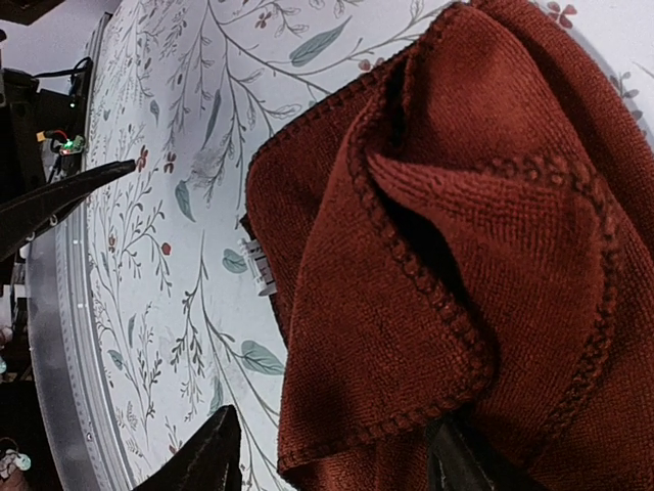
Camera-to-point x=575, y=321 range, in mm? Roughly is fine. 61
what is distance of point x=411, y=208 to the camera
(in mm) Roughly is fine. 76
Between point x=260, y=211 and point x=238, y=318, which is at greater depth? point x=238, y=318
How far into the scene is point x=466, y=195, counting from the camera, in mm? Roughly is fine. 65
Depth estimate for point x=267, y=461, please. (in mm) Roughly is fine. 139
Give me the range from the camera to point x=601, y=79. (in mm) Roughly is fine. 68
